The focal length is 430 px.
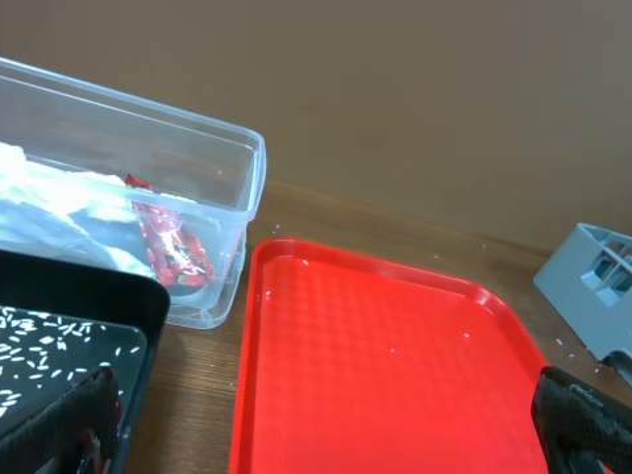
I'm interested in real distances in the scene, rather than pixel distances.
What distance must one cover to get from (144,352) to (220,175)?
0.21 m

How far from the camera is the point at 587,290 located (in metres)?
0.53

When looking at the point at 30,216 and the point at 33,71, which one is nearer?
the point at 30,216

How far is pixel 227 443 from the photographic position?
0.866ft

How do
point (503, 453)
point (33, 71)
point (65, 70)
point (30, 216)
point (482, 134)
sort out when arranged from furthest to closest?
1. point (482, 134)
2. point (65, 70)
3. point (33, 71)
4. point (503, 453)
5. point (30, 216)

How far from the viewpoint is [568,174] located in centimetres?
63.8

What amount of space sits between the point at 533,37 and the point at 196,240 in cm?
50.1

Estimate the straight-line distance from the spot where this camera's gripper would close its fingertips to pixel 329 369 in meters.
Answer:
0.25

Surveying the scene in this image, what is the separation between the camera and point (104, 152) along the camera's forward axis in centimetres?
43.5

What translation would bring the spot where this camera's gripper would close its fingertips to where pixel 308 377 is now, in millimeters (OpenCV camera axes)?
(-7, 73, 231)

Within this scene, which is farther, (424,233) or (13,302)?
(424,233)

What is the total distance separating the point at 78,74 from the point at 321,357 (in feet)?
1.53

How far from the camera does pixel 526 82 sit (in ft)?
1.84

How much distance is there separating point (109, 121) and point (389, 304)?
330mm

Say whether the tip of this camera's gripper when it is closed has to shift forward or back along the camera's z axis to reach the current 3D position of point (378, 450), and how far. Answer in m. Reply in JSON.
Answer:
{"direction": "forward", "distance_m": 0.194}

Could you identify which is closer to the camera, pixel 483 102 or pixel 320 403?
pixel 320 403

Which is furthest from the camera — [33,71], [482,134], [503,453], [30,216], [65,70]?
[482,134]

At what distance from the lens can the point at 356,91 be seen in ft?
1.84

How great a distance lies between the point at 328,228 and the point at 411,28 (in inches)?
10.57

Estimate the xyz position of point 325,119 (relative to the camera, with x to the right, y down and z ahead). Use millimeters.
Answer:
(14, -160, 580)

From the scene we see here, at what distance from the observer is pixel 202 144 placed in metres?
0.43

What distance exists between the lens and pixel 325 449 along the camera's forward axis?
10.96 inches

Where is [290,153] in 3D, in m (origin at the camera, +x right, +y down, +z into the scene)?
(-0.036, -0.118, 0.604)

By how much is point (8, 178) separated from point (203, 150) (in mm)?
198

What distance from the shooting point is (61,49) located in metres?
0.52

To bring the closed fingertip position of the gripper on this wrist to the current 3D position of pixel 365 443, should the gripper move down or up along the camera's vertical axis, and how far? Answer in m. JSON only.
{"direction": "down", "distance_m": 0.108}

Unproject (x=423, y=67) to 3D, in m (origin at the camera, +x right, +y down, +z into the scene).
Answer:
(0.139, -0.219, 0.549)
